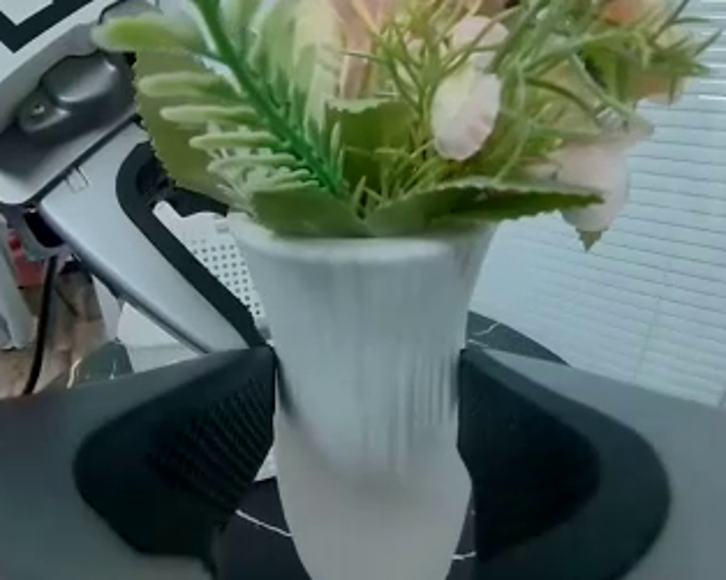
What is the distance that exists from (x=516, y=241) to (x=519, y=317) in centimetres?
15.0

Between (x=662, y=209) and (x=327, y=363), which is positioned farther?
(x=662, y=209)

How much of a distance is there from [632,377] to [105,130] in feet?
2.333

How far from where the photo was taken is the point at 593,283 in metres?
0.506

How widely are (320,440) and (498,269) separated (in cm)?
59.0

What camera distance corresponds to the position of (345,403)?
99 millimetres

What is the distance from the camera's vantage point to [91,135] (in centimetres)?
10.9

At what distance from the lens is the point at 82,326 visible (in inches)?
73.59

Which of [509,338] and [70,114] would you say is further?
[509,338]

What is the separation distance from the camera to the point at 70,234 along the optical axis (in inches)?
4.08

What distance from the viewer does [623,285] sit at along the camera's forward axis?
470mm

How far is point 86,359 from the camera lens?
0.514 metres

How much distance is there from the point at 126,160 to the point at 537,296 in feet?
2.057

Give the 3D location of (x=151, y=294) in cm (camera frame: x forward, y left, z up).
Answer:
(11.2, 7.1, -0.5)

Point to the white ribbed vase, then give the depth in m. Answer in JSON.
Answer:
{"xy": [364, 363], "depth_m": 0.091}

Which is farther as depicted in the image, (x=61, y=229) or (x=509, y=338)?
(x=509, y=338)

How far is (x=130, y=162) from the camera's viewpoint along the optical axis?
116 mm

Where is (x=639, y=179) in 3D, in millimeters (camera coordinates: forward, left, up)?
(393, -388, 131)
